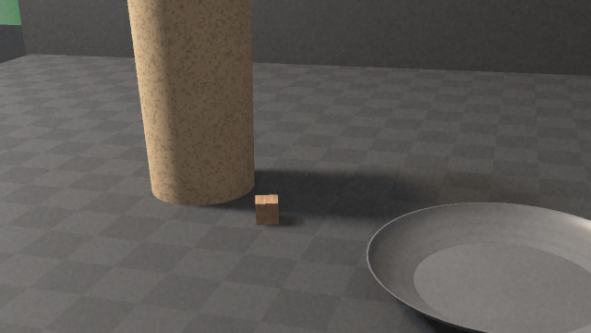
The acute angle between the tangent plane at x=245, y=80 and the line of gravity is 2°.
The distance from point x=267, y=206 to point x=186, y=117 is 0.10 m.
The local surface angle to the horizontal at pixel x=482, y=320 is 0°.
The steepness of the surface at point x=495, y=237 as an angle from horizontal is 25°.
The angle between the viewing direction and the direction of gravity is 70°.
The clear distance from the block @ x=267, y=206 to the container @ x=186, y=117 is 0.04 m.
